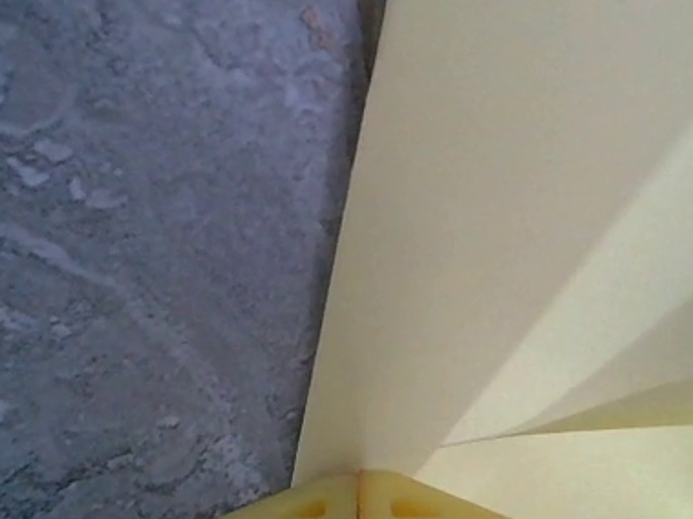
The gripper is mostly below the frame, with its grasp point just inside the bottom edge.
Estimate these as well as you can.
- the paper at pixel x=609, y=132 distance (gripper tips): 2.4 inches
